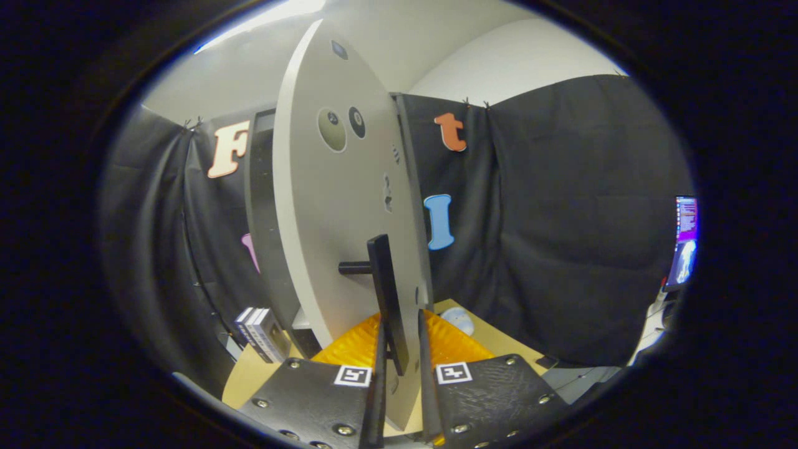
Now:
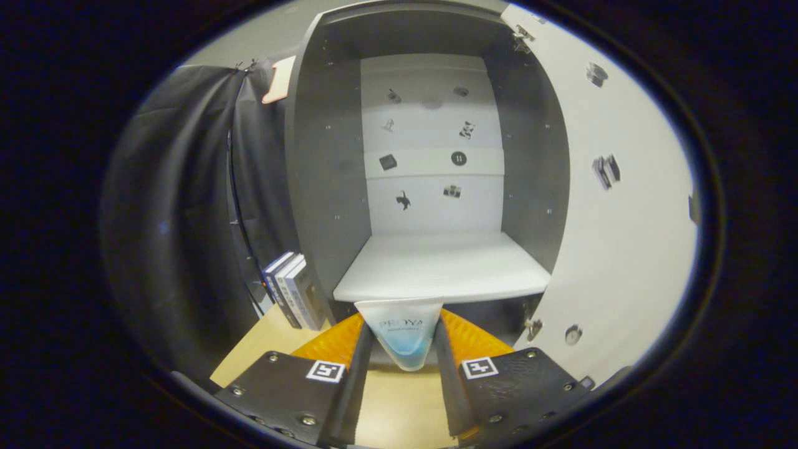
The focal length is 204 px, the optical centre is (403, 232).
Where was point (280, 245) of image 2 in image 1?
[238, 304]
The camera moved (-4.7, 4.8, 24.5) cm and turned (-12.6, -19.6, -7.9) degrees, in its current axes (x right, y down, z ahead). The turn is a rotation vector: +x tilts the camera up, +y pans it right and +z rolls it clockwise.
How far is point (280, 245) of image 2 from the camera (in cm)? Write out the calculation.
In image 1: (238, 304)
Lens distortion: too large to triangulate
Depth by eye ≈ 71.3 cm
